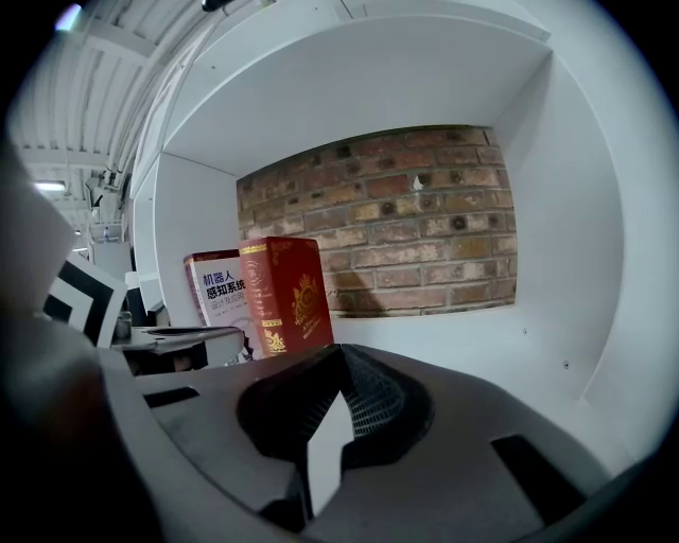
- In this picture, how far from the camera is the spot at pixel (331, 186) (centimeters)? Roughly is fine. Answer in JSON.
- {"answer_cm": 41}
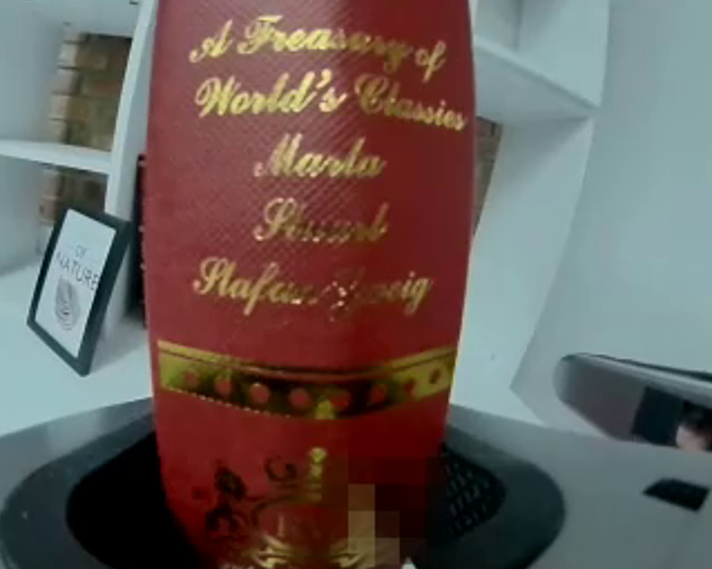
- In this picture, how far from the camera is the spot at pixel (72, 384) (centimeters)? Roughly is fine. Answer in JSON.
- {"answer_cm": 32}
